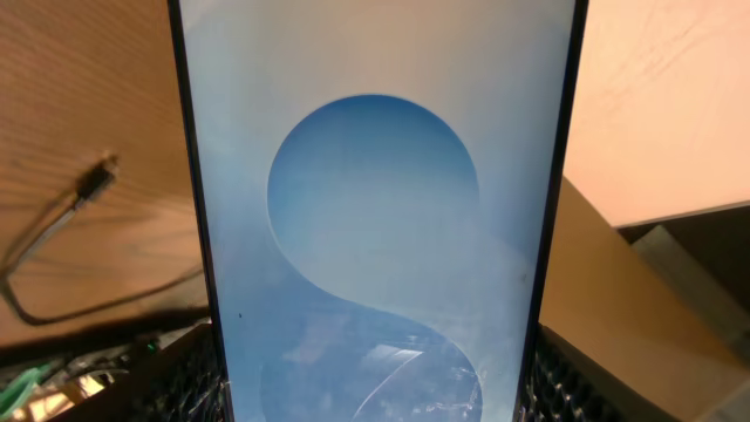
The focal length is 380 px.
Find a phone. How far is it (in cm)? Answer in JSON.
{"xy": [376, 109], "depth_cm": 7.7}
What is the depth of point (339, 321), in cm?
8.9
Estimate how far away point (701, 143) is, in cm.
49.9
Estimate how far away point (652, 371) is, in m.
0.835
